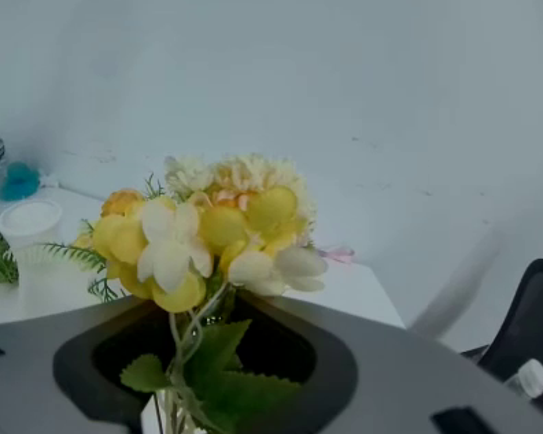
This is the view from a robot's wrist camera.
Estimate how far the surface at x=210, y=222 lies from the surface at x=21, y=166 in the physical scene. I need it in inches. A rough figure will do.
=> ~30 in
Which is closest to the camera between the surface at x=339, y=234 and the surface at x=207, y=45?
=> the surface at x=207, y=45
What's the distance from my viewpoint to the surface at x=21, y=166 (inches)? A rough figure will do.
=> ~13 in
Estimate the distance from the camera to the surface at x=165, y=237. I need it in inches. A rough figure will do.
=> ~3 in
If you stretched a string from the surface at x=339, y=234 straight to the surface at x=165, y=237, how long would it be (inches)? A rough figure will do.
=> ~22 in
Distance of the surface at x=158, y=210 from the lens (inches)? A rough figure will do.
=> ~3 in
Estimate the camera's range to the surface at x=210, y=222. I need it in inches. A rough figure will do.
=> ~3 in
